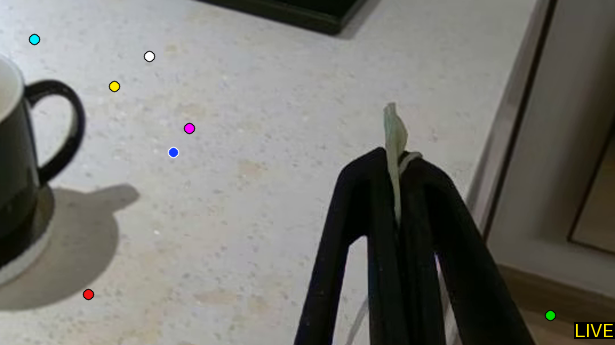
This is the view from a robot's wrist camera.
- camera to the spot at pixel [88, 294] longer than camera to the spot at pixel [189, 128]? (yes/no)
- No
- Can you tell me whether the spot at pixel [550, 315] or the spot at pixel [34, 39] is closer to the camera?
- The spot at pixel [34, 39]
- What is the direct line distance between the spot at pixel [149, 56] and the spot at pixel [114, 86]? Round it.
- 0.04 m
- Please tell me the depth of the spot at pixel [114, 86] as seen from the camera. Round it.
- 0.54 m
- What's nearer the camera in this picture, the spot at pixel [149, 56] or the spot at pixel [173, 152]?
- The spot at pixel [173, 152]
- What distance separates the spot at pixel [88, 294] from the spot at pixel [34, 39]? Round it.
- 0.27 m
